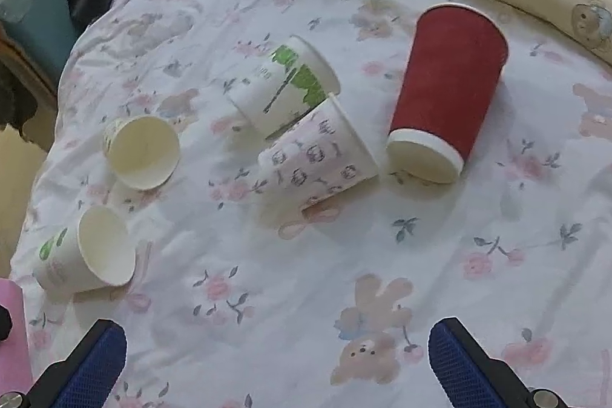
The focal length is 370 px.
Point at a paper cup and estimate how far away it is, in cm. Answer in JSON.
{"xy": [296, 77], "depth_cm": 29.2}
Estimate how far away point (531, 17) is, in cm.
29.3
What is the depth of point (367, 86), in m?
0.334
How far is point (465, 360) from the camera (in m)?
0.084
